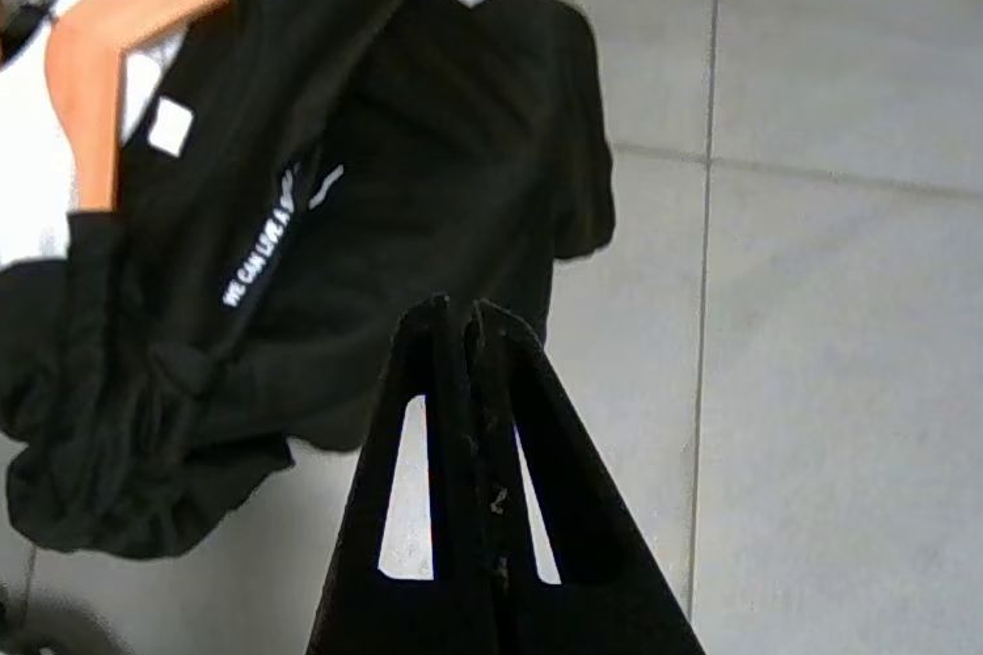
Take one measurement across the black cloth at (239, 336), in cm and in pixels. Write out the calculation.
True span: about 37.1 cm
Edge pixels: (96, 548), (463, 6)
Apparent span = sqrt((463 - 96)^2 + (548 - 6)^2) = 655 px
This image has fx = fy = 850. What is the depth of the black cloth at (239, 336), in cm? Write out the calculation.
Distance = focal length * true span / apparent span = 850 * 37.1 / 655 = 48.1 cm
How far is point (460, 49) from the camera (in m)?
0.44
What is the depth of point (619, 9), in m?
0.88
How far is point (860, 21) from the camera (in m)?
0.89
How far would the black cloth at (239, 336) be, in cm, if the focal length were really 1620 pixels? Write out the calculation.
Distance = focal length * true span / apparent span = 1620 * 37.1 / 655 = 91.8 cm
